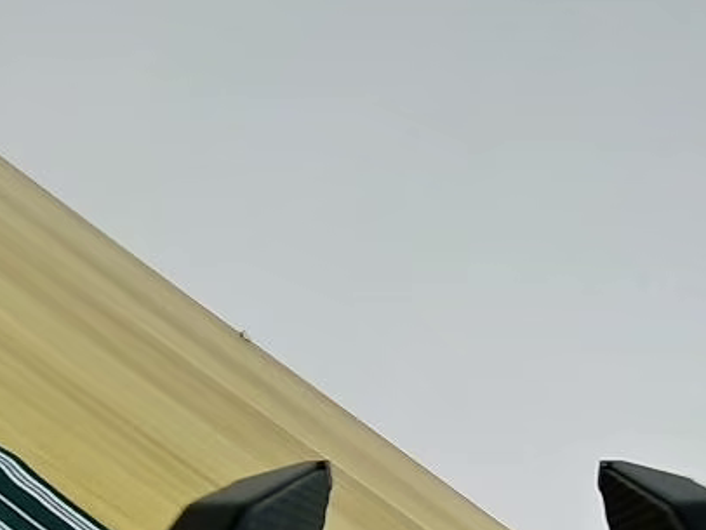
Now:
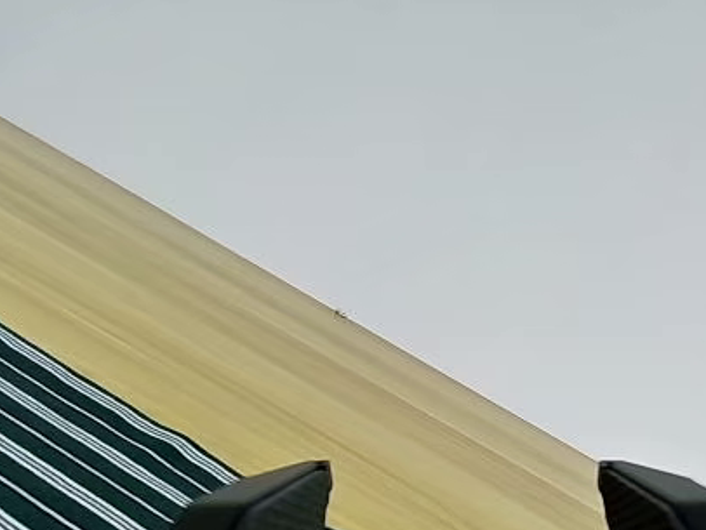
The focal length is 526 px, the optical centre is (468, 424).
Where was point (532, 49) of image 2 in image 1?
[452, 122]
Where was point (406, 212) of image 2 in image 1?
[316, 247]
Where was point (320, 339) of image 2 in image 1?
[205, 361]
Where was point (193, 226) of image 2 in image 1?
[87, 224]
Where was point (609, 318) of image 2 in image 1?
[499, 376]
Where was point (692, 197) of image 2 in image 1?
[580, 279]
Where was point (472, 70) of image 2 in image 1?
[394, 129]
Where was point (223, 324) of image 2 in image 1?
[94, 334]
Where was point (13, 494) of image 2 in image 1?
out of view
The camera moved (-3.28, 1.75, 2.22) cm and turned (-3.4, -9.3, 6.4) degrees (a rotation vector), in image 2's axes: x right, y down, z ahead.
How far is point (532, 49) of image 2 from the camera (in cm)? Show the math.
Same point in image 1: (452, 122)
Lens distortion: small
Without the rotation = (452, 122) rotated by (3.4, 9.3, -6.4) degrees = (502, 77)
Parallax in x = 502 − 532 = -30 px
Pixels from centre = 502 − 468 = 34 px
Depth = (focal length × move right − pixels from centre × move ahead) / parallax = (526 × (-3.28) − 34 × 2.22) / (-30) = (-1725.28 − 75.48) / (-30) = -1800.76 / (-30) = 60.0 cm
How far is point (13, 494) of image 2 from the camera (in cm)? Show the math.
Same point in image 1: out of view, so can't triangulate
Depth by eye ≈ 22.3 cm
